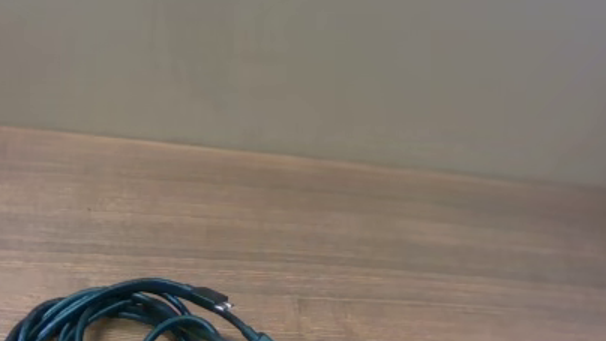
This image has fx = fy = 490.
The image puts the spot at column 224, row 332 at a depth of 330 millimeters.
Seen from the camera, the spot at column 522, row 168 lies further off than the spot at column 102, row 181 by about 211 millimeters.
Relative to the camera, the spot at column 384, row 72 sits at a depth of 612 millimeters.
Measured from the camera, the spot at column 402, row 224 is 527 millimeters away.
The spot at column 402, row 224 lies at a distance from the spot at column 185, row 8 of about 337 millimeters.
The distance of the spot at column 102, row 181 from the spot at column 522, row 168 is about 544 millimeters.
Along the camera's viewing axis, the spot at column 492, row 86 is 638 millimeters out.
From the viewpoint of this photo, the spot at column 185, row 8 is 547 millimeters away.
